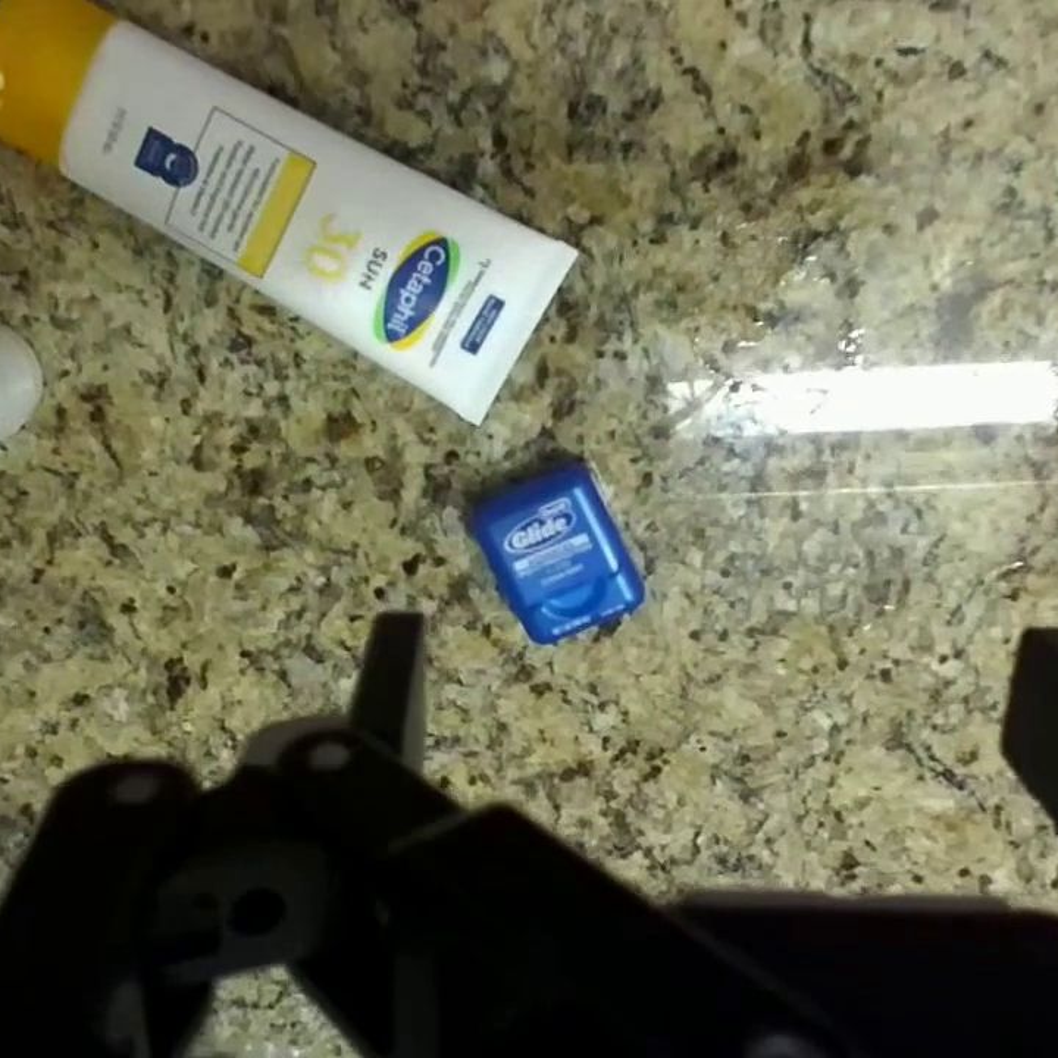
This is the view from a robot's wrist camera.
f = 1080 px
Nudge the yellow cap at (36,77) a little leftward in the picture: are the floss and the yellow cap at (36,77) then closer together or further apart? further apart
If I put my fingers on the right side of the floss, from the camera's view, are they between the floss and the yellow cap at (36,77)? no
If the picture loses rows of pixels from its bottom, does the floss outlast the yellow cap at (36,77)? no
